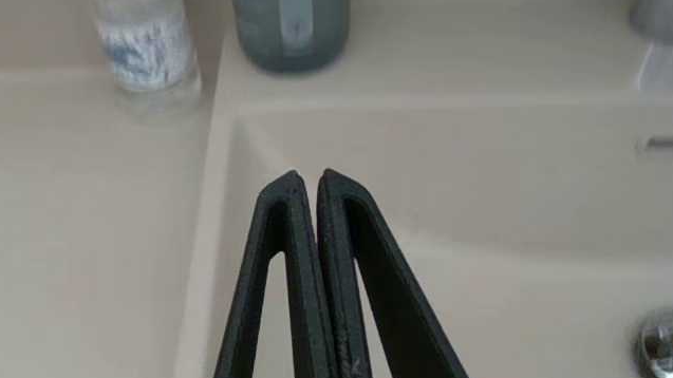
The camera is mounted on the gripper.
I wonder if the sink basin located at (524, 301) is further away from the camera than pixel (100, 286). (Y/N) Y
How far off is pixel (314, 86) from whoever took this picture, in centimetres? 47.3
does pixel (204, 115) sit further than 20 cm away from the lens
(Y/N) Y
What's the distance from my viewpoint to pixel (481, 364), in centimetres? 45.9
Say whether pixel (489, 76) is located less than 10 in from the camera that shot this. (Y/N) N
